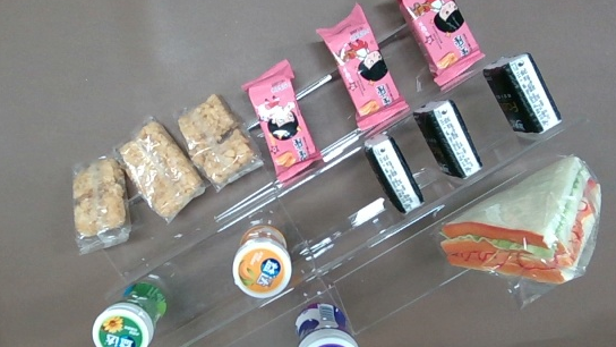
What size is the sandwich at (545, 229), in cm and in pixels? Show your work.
Actual span ≈ 12.5 cm
Edge pixels: (474, 268), (601, 199)
Apparent span = √((601 - 474)² + (268 - 199)²) = 145 px
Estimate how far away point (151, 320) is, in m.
0.437
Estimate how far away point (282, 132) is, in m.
0.486
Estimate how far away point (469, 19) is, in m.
0.522
